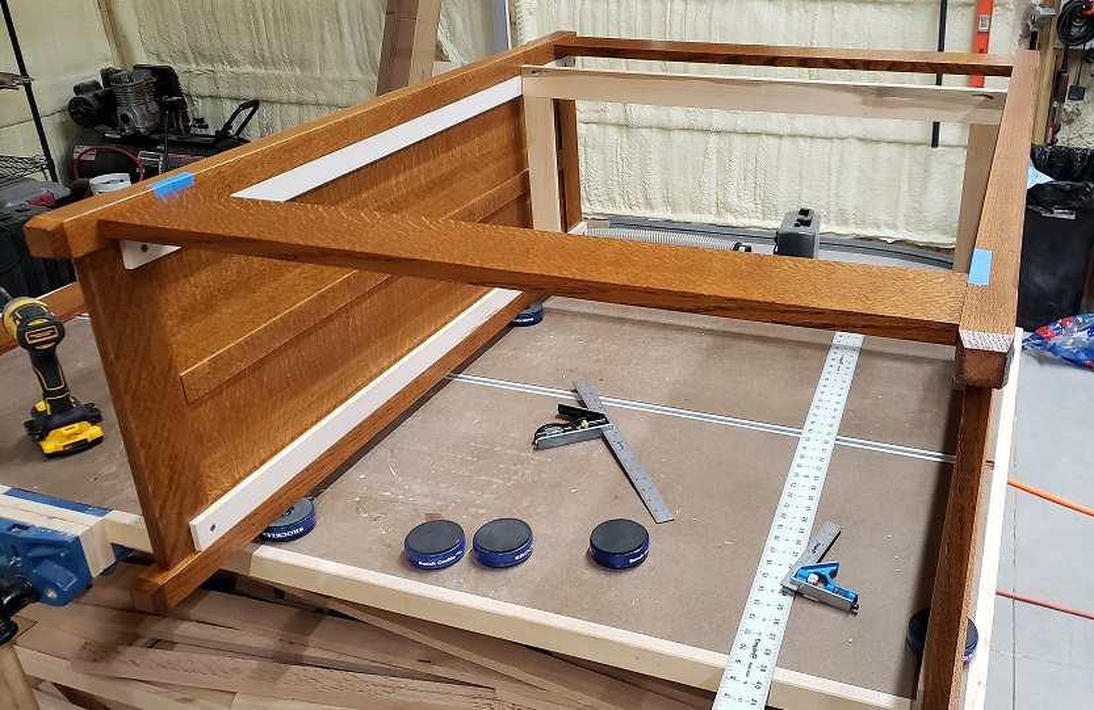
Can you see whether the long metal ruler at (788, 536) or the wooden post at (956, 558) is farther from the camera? The long metal ruler
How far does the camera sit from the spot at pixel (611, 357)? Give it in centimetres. Roughly 214.5 centimetres
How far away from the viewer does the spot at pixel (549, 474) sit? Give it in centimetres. Roughly 184.1 centimetres
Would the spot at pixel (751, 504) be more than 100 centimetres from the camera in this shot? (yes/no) Yes
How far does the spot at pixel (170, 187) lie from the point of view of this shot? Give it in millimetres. Roughly 1580 millimetres
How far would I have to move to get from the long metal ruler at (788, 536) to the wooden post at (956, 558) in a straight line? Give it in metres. Roughly 0.360 metres
